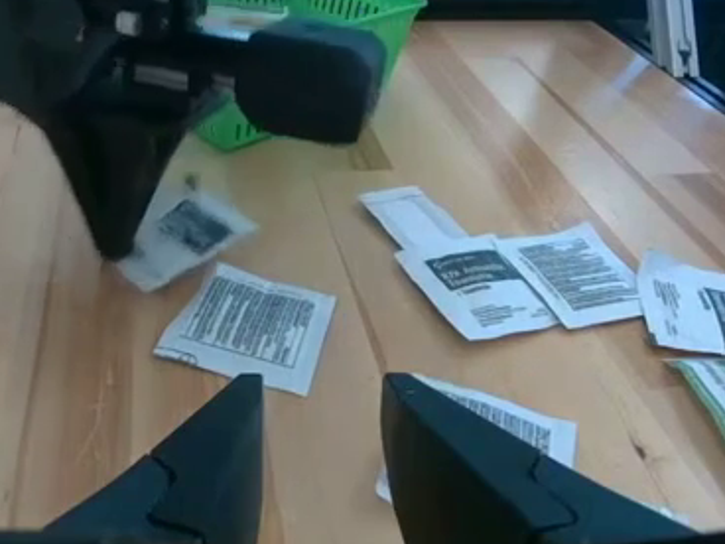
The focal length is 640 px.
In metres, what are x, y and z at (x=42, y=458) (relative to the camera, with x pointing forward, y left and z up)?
(0.186, 0.100, -0.059)

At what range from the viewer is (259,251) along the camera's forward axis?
0.279 m

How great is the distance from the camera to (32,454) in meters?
0.187

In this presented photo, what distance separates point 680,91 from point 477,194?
8.58 inches

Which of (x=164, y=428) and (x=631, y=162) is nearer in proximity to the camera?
(x=164, y=428)

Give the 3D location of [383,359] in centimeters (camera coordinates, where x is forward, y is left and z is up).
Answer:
(24.0, -0.7, -3.3)

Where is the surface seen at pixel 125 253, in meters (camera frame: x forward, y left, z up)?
(0.260, 0.101, 0.008)

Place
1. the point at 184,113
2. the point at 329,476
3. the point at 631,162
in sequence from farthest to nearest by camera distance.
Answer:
1. the point at 631,162
2. the point at 184,113
3. the point at 329,476

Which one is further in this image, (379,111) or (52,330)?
(379,111)

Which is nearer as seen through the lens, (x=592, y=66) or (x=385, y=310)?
(x=385, y=310)

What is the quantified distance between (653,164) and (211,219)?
248 mm

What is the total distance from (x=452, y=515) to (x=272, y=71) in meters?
0.157

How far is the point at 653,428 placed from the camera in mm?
233

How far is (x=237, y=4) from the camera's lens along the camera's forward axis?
0.403 metres

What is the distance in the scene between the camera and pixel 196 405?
0.693 ft

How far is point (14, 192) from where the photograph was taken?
29.0cm

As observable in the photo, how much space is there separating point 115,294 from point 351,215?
4.62 inches

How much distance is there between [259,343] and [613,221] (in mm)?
192

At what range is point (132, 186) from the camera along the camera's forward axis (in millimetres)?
240

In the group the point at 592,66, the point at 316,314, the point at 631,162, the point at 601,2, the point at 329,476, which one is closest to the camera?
the point at 329,476

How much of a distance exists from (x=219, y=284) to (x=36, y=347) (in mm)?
75

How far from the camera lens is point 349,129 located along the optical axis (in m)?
0.206

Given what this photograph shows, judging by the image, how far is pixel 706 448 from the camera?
229 mm
